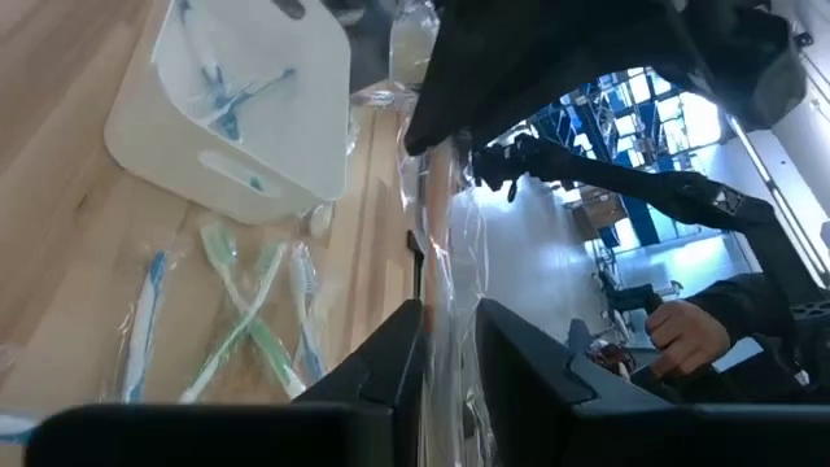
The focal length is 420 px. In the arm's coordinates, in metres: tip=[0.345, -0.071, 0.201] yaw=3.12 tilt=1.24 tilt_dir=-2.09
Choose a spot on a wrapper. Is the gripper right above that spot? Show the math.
Wrapper: pixel (444, 260)
Spot straight below the gripper: (95, 421)
Gap right in the picture ≈ -0.003 m
Gap up in the picture ≈ 0.014 m
Picture right, in the arm's axes = (cos(yaw), sin(yaw)) = (cos(3.12), sin(3.12)) = (-1.000, 0.022)
Picture up, in the arm's axes = (-sin(yaw), cos(yaw)) = (-0.022, -1.000)
Move = gap right · picture right + gap up · picture up = -0.003 · (-1.000, 0.022) + 0.014 · (-0.022, -1.000) = (0.003, -0.014) m
Target = tip + move = (0.345, -0.071) + (0.003, -0.014) = (0.348, -0.085) m
Length of the move = √(0.003² + (-0.014)²) = 0.014 m
Lined up (within 0.02 m)? 0.014 < 0.02, so yes
